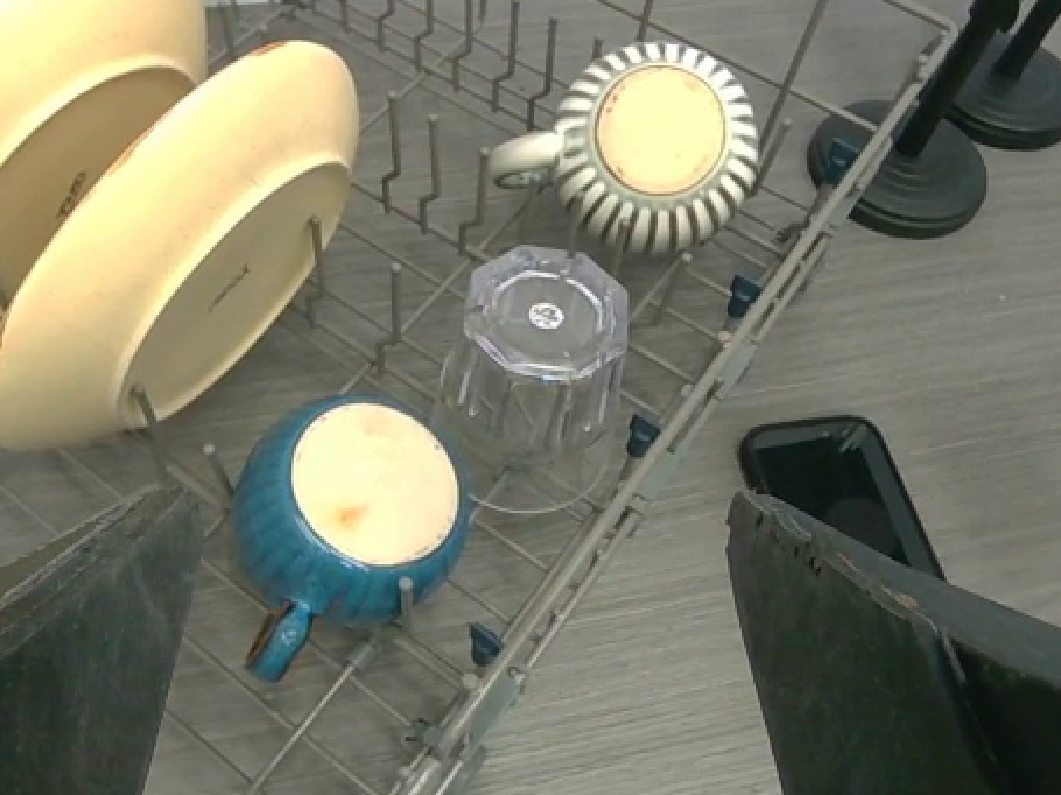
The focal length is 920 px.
**Question:** Moving the blue mug so it sits at the black phone: farther from the camera, or closer to the camera? Format: JSON
**Answer:** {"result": "farther"}

**Question:** Which horizontal direction does the black phone take toward the blue mug in this image, right or left? Format: JSON
**Answer:** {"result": "left"}

**Question:** Can you tell me if the blue mug is narrow enough for a gripper that opens to 20 centimetres? Format: JSON
**Answer:** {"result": true}

